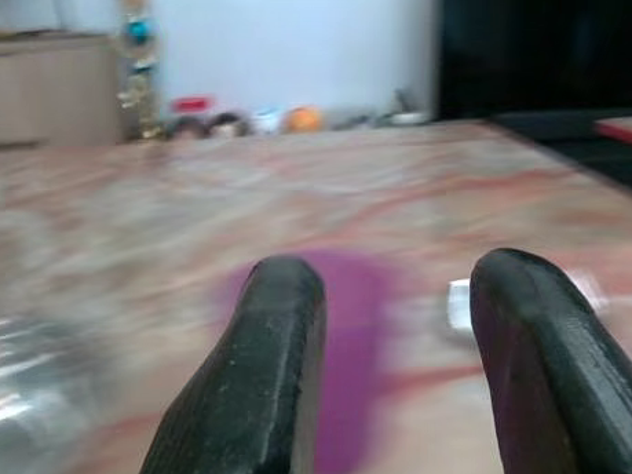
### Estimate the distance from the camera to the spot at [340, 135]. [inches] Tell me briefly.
36.7 inches.

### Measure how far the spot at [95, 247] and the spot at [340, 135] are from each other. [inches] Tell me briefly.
Roughly 20.1 inches in a straight line.

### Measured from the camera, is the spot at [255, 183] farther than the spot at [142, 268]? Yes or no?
yes

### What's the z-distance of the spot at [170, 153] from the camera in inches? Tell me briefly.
Looks like 34.9 inches.

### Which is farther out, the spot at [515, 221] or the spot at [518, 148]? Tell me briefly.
Probably the spot at [518, 148].

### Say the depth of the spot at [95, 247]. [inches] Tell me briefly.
About 20.4 inches.

